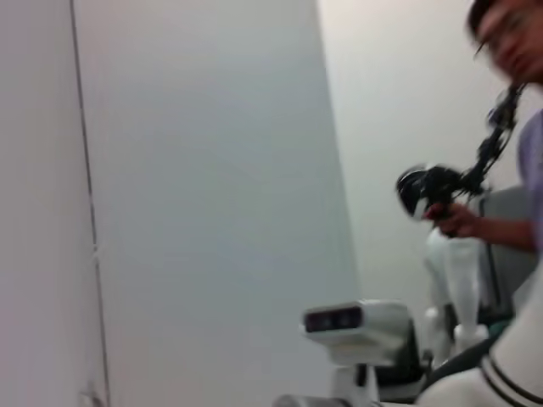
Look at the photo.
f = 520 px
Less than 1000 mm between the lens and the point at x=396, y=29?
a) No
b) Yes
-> a
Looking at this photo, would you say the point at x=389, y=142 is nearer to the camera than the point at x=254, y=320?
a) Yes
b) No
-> b
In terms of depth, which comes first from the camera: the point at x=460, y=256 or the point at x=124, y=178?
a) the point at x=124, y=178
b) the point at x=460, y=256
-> a
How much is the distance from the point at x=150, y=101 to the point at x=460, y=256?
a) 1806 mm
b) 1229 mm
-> b
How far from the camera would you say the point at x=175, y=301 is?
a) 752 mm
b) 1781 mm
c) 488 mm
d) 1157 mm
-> a
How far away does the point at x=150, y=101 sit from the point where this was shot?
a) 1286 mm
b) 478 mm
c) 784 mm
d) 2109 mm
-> c
